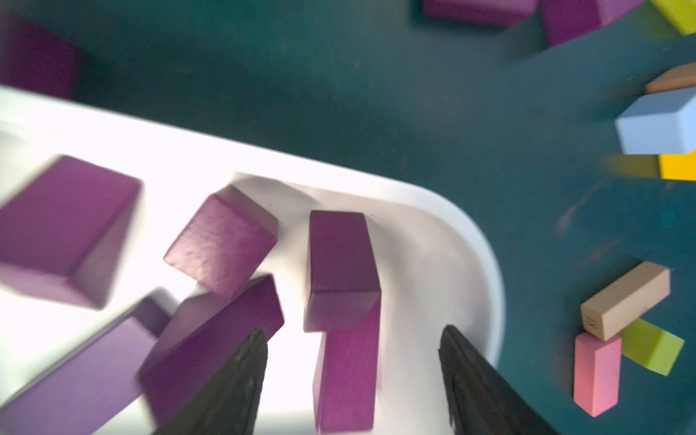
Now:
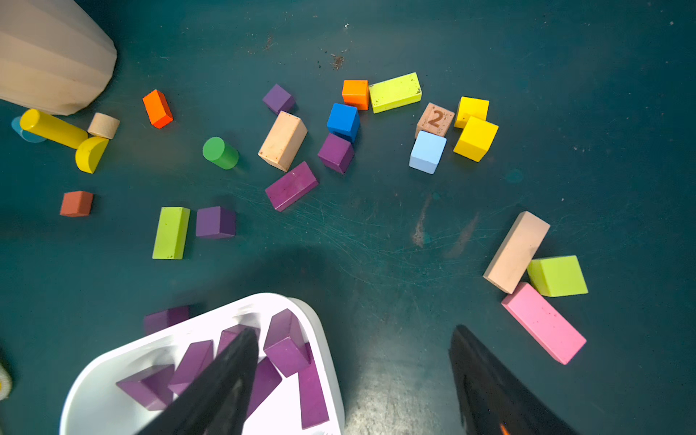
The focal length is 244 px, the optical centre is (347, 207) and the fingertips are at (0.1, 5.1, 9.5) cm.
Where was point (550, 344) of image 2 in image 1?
[597, 398]
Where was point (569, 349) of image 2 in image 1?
[603, 406]
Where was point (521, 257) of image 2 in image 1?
[634, 311]
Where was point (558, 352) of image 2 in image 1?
[595, 406]
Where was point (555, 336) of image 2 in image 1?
[604, 393]
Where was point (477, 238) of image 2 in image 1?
[603, 263]
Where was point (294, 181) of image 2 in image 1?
out of view
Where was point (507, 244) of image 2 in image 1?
[635, 292]
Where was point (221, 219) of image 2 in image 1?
out of view
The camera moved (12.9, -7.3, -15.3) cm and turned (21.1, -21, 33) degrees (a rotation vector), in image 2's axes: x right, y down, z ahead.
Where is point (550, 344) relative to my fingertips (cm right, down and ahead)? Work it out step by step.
Same point in image 1: (597, 398)
Lens distortion: small
With the camera's turn undone = (597, 398) rotated by (-21.1, 21, -33) degrees = (1649, 406)
Disparity in x = 1649 - 550 = 1099 px
Pixels from centre = 1649 - 347 = 1302 px
Depth = (focal length · move right - pixels from centre · move ahead) / disparity = (244 · 12.9 - 1302 · (-15.3)) / 1099 = (3147.6 - (-19920.6)) / 1099 = 23068.2 / 1099 = 21.0 cm
Right of the camera ≈ 17.5 cm
Down from the camera ≈ 11.1 cm
Offset = (right, down, depth) - fingertips = (17.5, 11.1, 21.0) - (0.1, 5.1, 9.5) = (17.4, 6.0, 11.5) cm
Between the fingers? no
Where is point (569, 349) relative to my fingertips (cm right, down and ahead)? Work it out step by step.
Same point in image 1: (603, 406)
Lens distortion: small
With the camera's turn undone = (603, 406) rotated by (-21.1, 21, -33) degrees = (1772, 430)
Disparity in x = 1772 - 569 = 1203 px
Pixels from centre = 1772 - 347 = 1425 px
Depth = (focal length · move right - pixels from centre · move ahead) / disparity = (244 · 12.9 - 1425 · (-15.3)) / 1203 = (3147.6 - (-21802.5)) / 1203 = 24950.1 / 1203 = 20.7 cm
Right of the camera ≈ 18.8 cm
Down from the camera ≈ 11.3 cm
Offset = (right, down, depth) - fingertips = (18.8, 11.3, 20.7) - (0.1, 5.1, 9.5) = (18.7, 6.2, 11.2) cm
Between the fingers? no
